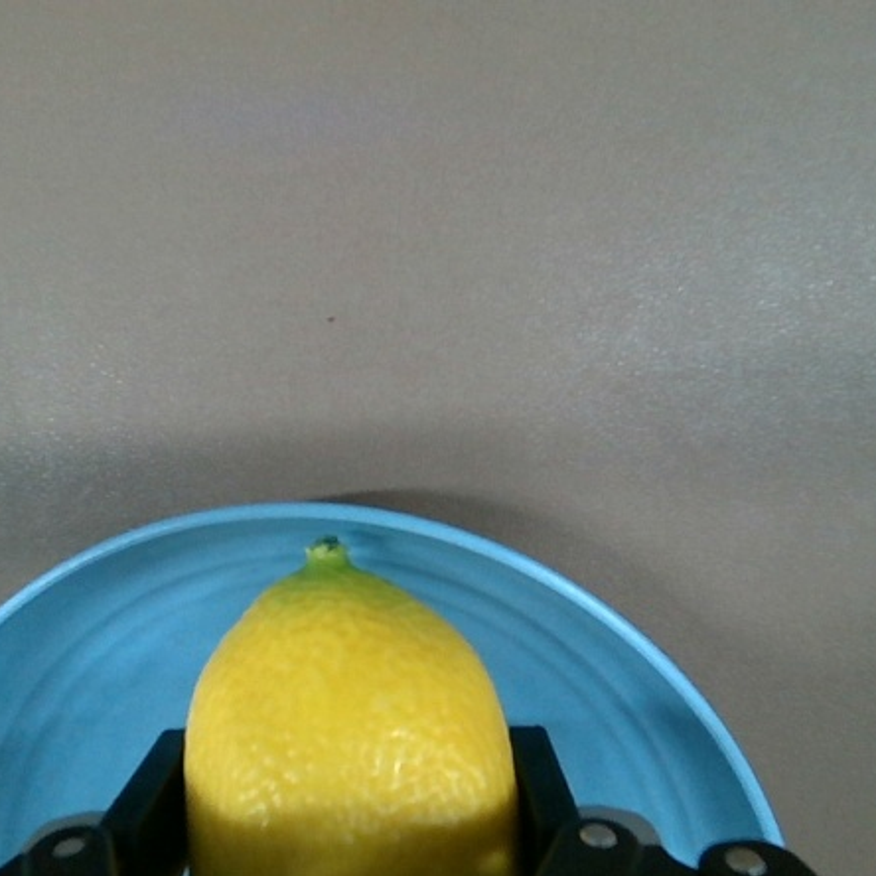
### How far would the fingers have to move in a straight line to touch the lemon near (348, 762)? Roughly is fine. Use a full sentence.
The distance separating the lemon near (348, 762) from the fingertips is 0.05 m.

